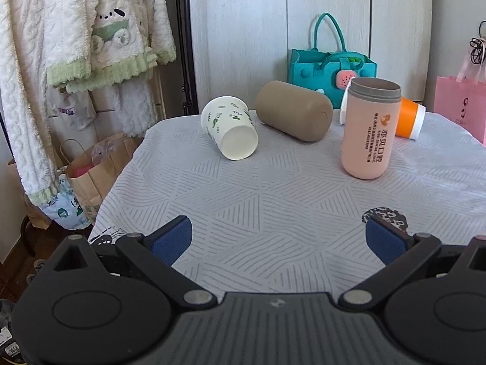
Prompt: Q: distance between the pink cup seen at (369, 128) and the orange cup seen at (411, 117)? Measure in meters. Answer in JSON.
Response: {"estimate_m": 0.165}

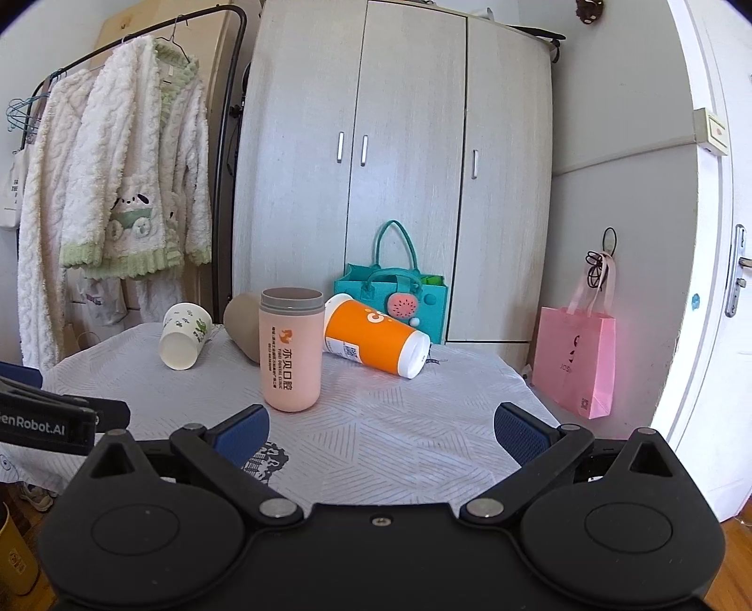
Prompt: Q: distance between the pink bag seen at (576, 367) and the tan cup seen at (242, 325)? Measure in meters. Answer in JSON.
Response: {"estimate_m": 0.825}

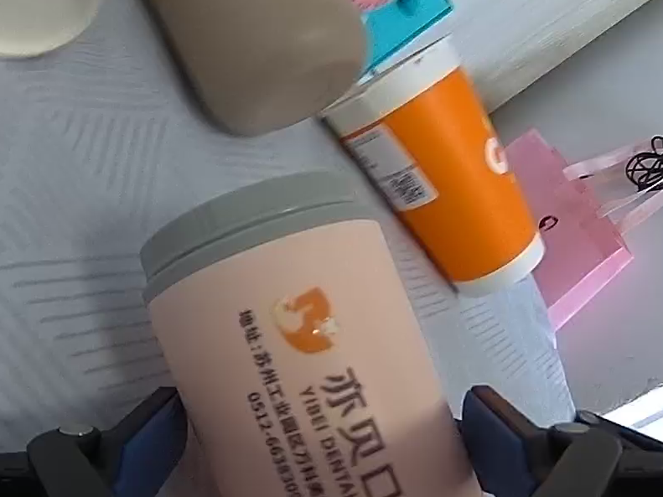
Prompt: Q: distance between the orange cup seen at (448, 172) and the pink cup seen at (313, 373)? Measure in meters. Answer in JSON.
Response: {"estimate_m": 0.217}

